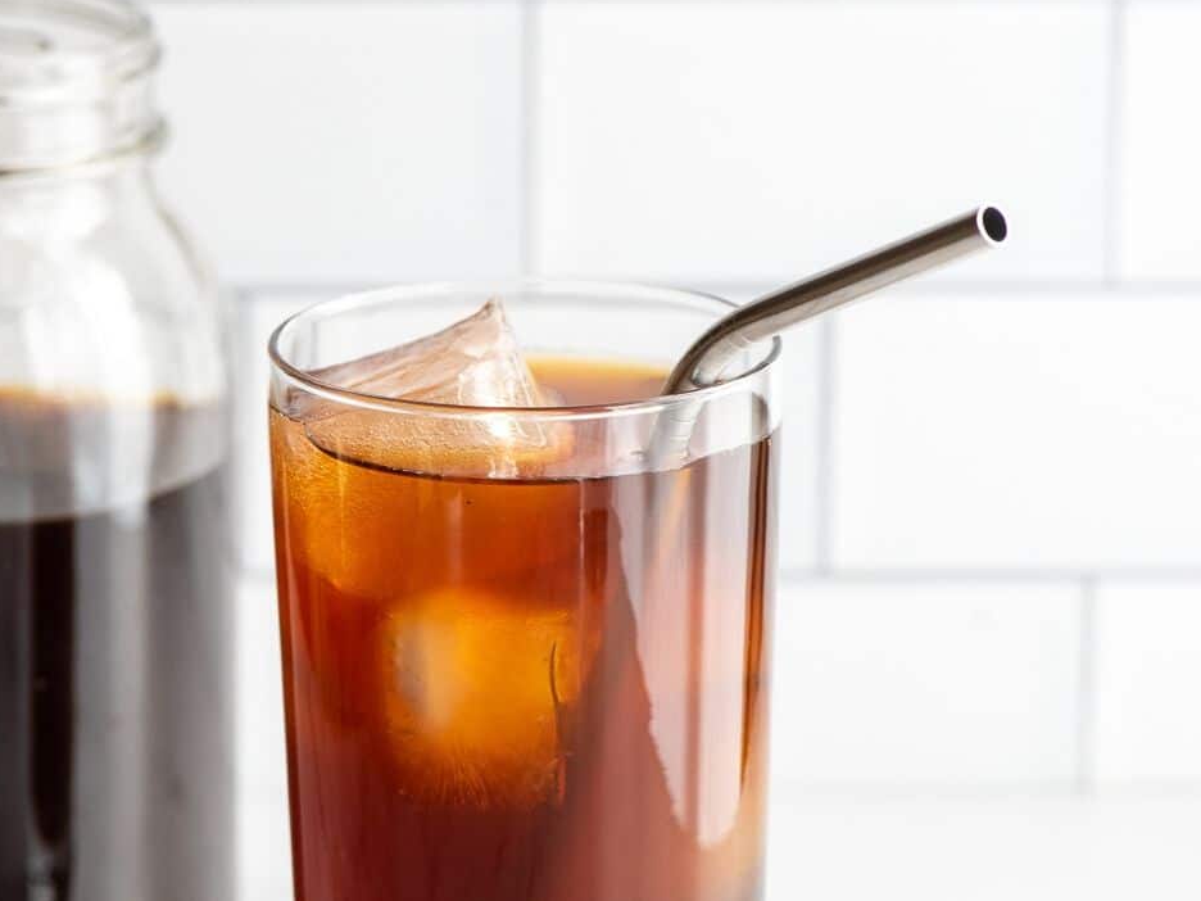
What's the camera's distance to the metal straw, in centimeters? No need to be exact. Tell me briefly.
The metal straw sits 63 cm from the camera.

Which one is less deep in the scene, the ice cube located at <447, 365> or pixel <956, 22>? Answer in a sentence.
Comparing how far the ice cube located at <447, 365> and pixel <956, 22> are from the camera, the nearer is the ice cube located at <447, 365>.

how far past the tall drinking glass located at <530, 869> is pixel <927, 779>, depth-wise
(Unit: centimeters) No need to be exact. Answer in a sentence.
The extra depth of pixel <927, 779> over the tall drinking glass located at <530, 869> is 32 cm.

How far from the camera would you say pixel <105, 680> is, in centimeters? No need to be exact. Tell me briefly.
Pixel <105, 680> sits 77 cm from the camera.

